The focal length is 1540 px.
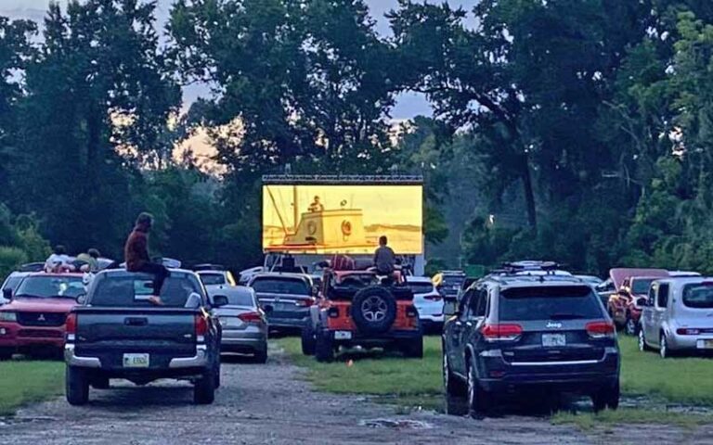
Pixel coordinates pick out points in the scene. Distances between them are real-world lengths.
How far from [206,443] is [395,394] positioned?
21.0 feet

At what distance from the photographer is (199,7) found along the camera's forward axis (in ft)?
259

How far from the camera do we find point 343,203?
5403 centimetres

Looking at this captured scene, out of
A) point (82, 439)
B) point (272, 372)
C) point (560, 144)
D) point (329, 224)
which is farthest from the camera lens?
point (560, 144)

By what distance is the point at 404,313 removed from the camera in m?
29.0

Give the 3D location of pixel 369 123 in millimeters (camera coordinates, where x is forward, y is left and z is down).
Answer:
(78312, -636, -5016)

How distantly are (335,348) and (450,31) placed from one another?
4850 cm

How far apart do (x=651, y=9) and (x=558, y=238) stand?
11.4 m

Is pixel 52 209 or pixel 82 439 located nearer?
pixel 82 439

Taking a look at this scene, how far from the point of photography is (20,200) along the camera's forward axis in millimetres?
78750

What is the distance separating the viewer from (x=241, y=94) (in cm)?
7562

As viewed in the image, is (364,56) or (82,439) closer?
(82,439)

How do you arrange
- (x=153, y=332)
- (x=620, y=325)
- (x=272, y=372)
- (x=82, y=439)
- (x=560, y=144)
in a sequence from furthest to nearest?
(x=560, y=144) > (x=620, y=325) > (x=272, y=372) > (x=153, y=332) > (x=82, y=439)

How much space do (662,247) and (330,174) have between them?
56.9 feet

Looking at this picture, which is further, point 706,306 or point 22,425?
point 706,306

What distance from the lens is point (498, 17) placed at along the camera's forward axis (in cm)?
7488

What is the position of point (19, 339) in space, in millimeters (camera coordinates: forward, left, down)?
(27688, 6053, 2106)

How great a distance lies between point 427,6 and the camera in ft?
254

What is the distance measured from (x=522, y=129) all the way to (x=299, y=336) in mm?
39292

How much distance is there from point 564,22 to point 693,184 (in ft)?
55.2

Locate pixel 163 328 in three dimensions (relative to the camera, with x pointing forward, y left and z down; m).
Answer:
(19.33, 2.41, 1.33)

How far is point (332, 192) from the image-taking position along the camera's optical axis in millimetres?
54375

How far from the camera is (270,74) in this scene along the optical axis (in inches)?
3002
